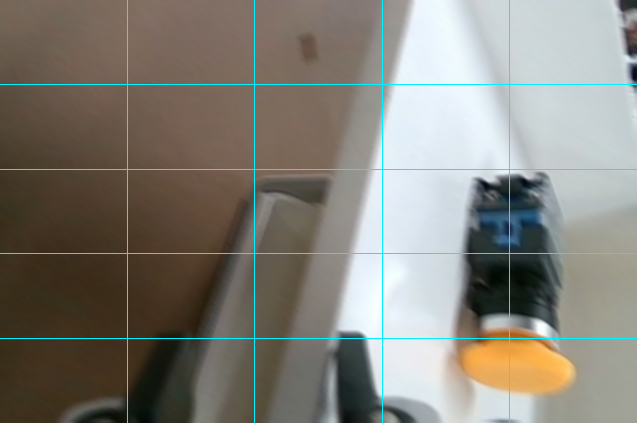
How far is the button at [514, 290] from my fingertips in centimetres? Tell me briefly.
approx 14.1 centimeters

